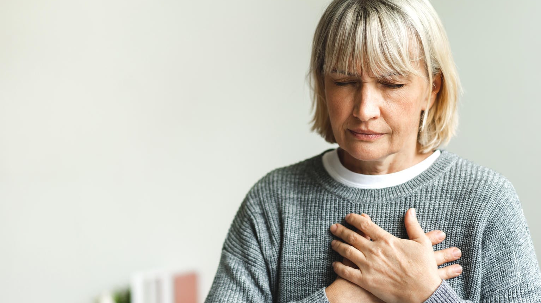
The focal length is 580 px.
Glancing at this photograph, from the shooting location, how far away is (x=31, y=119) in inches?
107

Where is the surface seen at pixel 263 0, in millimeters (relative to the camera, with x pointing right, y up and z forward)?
(-29, 681, 2646)

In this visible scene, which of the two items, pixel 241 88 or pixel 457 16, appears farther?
pixel 241 88

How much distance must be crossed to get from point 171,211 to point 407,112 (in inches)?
71.8

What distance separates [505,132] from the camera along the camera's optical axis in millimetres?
2063

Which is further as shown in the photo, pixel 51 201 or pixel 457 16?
pixel 51 201

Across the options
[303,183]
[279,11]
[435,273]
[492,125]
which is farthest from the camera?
[279,11]

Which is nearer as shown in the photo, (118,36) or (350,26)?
(350,26)

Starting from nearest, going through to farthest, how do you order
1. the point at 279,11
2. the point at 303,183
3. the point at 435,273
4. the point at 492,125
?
the point at 435,273
the point at 303,183
the point at 492,125
the point at 279,11

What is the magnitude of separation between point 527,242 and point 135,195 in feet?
6.52

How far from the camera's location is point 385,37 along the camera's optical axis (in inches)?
41.7

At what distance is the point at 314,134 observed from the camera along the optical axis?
2.56 m

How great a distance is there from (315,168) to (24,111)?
189cm

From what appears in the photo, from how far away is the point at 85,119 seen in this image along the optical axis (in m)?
2.74

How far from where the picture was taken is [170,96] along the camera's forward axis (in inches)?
107

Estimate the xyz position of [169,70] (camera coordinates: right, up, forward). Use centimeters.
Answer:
(-47, 38, 272)

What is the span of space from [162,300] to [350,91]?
5.71ft

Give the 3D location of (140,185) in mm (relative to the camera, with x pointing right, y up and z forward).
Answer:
(-607, -161, 2751)

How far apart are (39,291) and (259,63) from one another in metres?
1.46

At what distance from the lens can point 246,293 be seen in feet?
3.98

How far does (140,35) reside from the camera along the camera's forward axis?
8.90 ft

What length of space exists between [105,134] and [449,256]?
6.60 ft

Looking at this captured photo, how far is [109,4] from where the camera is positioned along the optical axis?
107 inches
